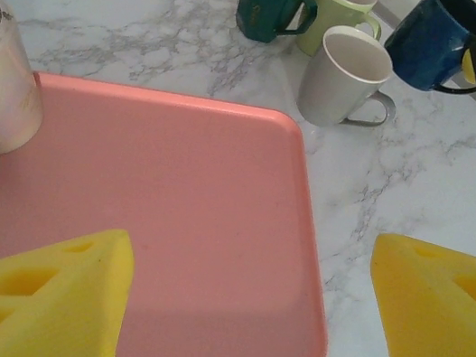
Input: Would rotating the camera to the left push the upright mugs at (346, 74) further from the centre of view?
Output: Yes.
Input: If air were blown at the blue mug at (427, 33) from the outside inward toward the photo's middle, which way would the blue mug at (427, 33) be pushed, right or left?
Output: Left.
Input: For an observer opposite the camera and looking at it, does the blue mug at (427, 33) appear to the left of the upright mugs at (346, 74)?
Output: Yes.
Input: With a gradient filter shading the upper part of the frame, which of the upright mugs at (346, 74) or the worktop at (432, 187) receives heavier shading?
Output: The upright mugs.
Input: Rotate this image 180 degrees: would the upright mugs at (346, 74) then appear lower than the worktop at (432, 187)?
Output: Yes.
